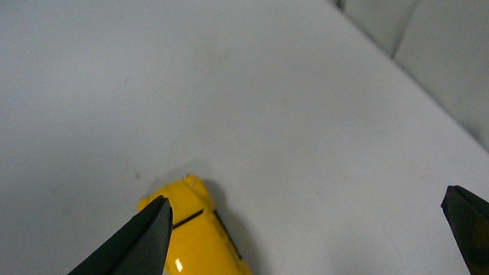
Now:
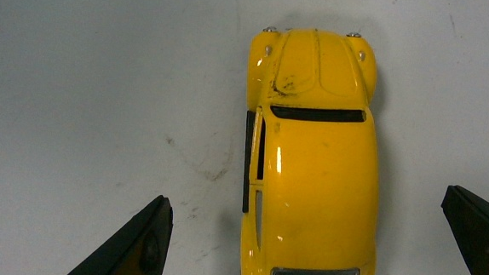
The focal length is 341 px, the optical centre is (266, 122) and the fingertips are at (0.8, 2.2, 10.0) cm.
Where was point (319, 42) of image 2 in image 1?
[169, 190]
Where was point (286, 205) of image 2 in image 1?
[181, 268]
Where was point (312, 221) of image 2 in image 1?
[199, 273]
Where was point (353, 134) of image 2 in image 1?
[198, 222]
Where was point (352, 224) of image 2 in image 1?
[219, 262]
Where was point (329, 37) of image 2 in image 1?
[173, 185]
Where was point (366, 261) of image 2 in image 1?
[237, 274]
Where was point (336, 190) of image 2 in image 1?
[203, 251]
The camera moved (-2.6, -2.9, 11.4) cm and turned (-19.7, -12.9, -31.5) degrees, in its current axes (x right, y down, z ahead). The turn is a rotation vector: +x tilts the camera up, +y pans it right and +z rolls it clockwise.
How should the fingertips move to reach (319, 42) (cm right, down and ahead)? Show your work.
In image 1: (169, 190)
Lens distortion: small
Without the rotation = (169, 190) rotated by (19.7, 12.9, 31.5) degrees = (256, 38)
Shift in x = 256 − 319 = -63 px
Pixels from centre = 256 − 266 = -10 px
Depth = (focal length × move right − pixels from centre × move ahead) ÷ shift = (341 × (-2.6) − (-10) × 11.4) ÷ (-63) = (-886.6 − (-114)) ÷ (-63) = -772.6 ÷ (-63) = 12.3 cm
Right of the camera = (x − centre x) × depth ÷ focal length = (319 − 266) × 12.3 ÷ 341 = 1.9 cm
Down from the camera = (y − centre y) × depth ÷ focal length = (42 − 122) × 12.3 ÷ 341 = -2.9 cm
From the fingertips = (right, down, depth) − fingertips = (1.9, -2.9, 12.3) − (0.8, 2.2, 10.0) = (1.1, -5.1, 2.3) cm
Between the fingers? no
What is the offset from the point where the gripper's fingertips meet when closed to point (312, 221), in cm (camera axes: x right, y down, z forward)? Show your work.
In image 1: (199, 273)
Lens distortion: small
Without the rotation = (199, 273) rotated by (19.7, 12.9, 31.5) degrees = (244, 118)
Shift in y = 118 − 221 = -103 px
Pixels from centre = 118 − 122 = -4 px
Depth = (focal length × move down − pixels from centre × move ahead) ÷ shift = (341 × (-2.9) − (-4) × 11.4) ÷ (-103) = (-988.9 − (-45.6)) ÷ (-103) = -943.3 ÷ (-103) = 9.2 cm
Right of the camera = (x − centre x) × depth ÷ focal length = (312 − 266) × 9.2 ÷ 341 = 1.2 cm
Down from the camera = (y − centre y) × depth ÷ focal length = (221 − 122) × 9.2 ÷ 341 = 2.7 cm
From the fingertips = (right, down, depth) − fingertips = (1.2, 2.7, 9.2) − (0.8, 2.2, 10.0) = (0.4, 0.5, -0.8) cm
Between the fingers? yes
